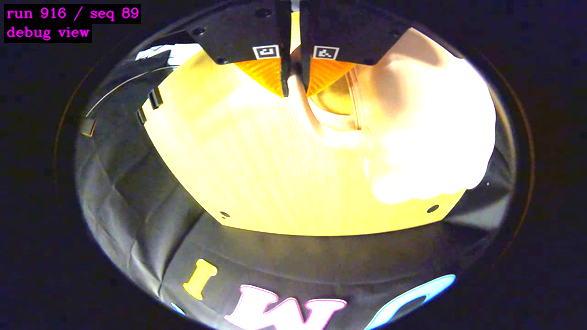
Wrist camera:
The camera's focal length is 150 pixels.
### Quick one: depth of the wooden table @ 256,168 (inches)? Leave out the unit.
14.9

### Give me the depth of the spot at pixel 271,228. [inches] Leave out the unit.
22.1

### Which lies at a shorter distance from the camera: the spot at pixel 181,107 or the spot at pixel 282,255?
spot at pixel 181,107

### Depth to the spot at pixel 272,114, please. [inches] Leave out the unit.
10.6

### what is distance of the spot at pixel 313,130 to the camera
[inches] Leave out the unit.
5.5

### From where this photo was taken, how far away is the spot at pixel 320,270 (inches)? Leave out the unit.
13.0

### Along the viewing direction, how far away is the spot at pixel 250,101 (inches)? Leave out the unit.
10.2

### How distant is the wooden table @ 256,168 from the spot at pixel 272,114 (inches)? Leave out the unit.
6.8

